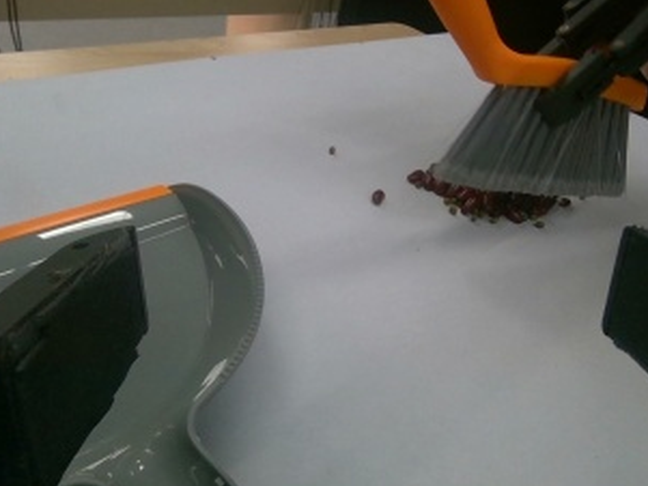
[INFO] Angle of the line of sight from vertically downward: 50 degrees
